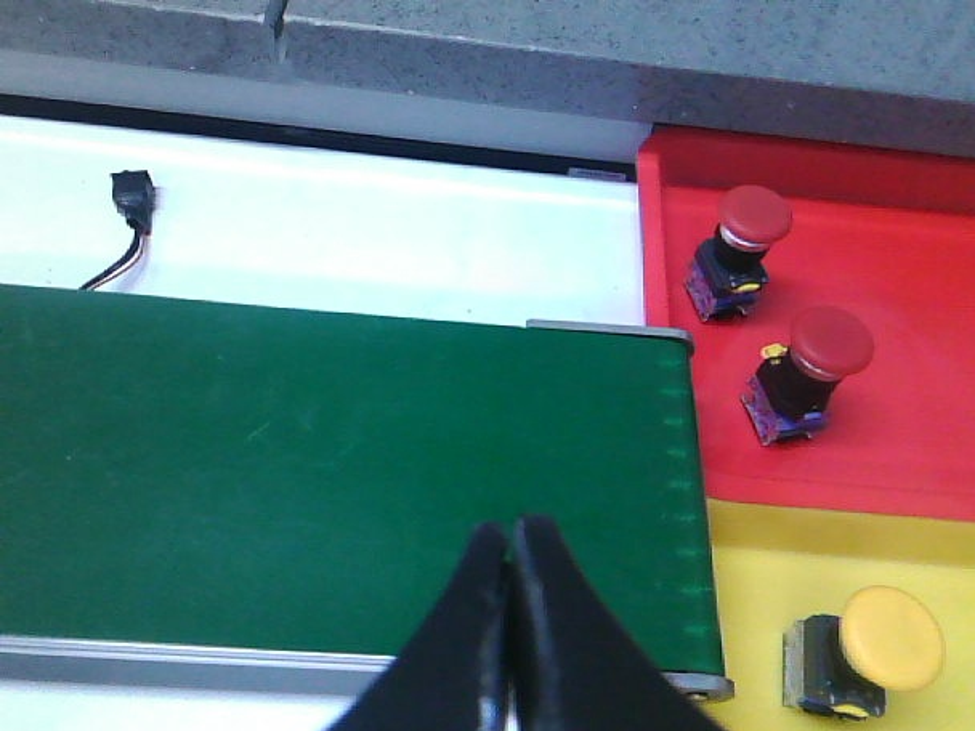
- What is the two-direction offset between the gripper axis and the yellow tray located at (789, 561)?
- 13.1 cm to the right, 15.2 cm down
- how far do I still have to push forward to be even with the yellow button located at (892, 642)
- around 14.1 cm
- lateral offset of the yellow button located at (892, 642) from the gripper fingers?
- 13.7 cm to the right
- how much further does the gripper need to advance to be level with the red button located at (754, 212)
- around 31.0 cm
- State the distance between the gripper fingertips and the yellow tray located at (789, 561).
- around 30.5 cm
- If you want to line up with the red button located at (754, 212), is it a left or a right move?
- right
